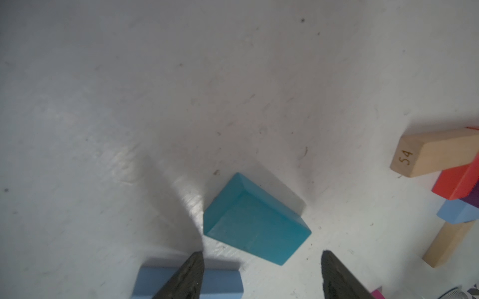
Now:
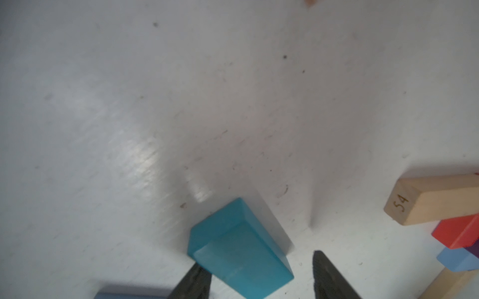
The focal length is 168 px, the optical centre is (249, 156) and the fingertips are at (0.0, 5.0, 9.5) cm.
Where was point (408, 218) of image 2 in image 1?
[413, 169]
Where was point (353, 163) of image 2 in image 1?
[362, 122]
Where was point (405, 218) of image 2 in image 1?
[411, 170]
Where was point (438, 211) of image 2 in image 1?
[439, 161]
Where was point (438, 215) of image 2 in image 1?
[439, 166]
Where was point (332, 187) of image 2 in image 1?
[345, 148]
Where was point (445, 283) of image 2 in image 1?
[446, 238]
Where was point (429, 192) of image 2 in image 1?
[431, 143]
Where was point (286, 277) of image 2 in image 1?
[304, 234]
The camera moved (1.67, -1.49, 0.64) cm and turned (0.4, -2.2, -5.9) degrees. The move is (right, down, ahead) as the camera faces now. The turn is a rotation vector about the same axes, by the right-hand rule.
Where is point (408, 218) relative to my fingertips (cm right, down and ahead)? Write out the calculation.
Match in image 1: (413, 169)
Lens distortion: small
Corrected for the turn = (413, 169) rotated by (-0.4, 2.2, 5.9) degrees = (424, 189)
Disparity in y = 189 − 218 = -29 px
Pixels from centre = 189 − 156 = 33 px
Depth = (focal length × move down − pixels from centre × move ahead) / disparity = (168 × (-1.49) − 33 × 0.64) / (-29) = (-250.32 − 21.12) / (-29) = -271.44 / (-29) = 9.4 cm
Right of the camera ≈ 9.0 cm
Down from the camera ≈ 3.2 cm
Offset = (right, down, depth) − fingertips = (9.0, 3.2, 9.4) − (0.0, 5.0, 9.5) = (9.0, -1.8, -0.1) cm
Would closing now pinch that exact spot? no
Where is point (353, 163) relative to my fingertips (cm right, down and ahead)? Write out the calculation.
Match in image 1: (362, 122)
Lens distortion: small
Corrected for the turn = (362, 122) rotated by (-0.4, 2.2, 5.9) degrees = (374, 135)
Disparity in y = 135 − 163 = -28 px
Pixels from centre = 135 − 156 = -21 px
Depth = (focal length × move down − pixels from centre × move ahead) / disparity = (168 × (-1.49) − (-21) × 0.64) / (-28) = (-250.32 − (-13.44)) / (-28) = -236.88 / (-28) = 8.5 cm
Right of the camera = (x − centre x) × depth / focal length = (353 − 249) × 8.5 / 168 = 5.3 cm
Down from the camera = (y − centre y) × depth / focal length = (163 − 156) × 8.5 / 168 = 0.4 cm
Offset = (right, down, depth) − fingertips = (5.3, 0.4, 8.5) − (0.0, 5.0, 9.5) = (5.3, -4.6, -1.0) cm
Would closing now pinch that exact spot? no
